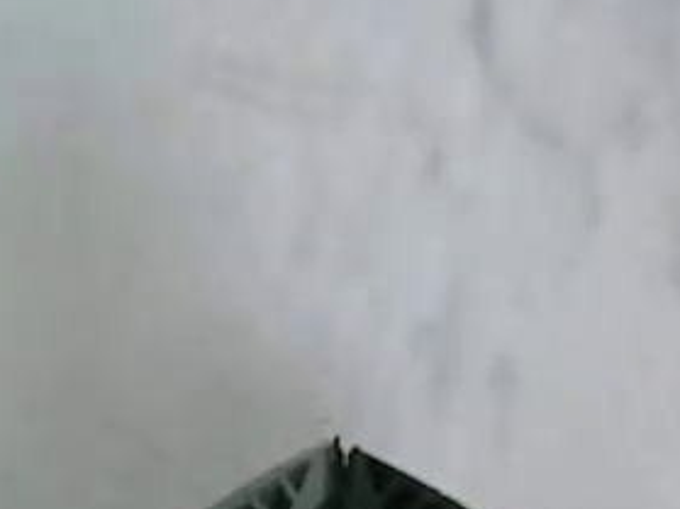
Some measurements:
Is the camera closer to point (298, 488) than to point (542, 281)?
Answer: Yep.
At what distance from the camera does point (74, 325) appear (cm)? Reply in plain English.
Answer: From where the picture was taken, point (74, 325) is about 18.6 centimetres away.
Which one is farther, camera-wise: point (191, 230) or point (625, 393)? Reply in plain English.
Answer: Of point (191, 230) and point (625, 393), the one farther from the camera is point (191, 230).
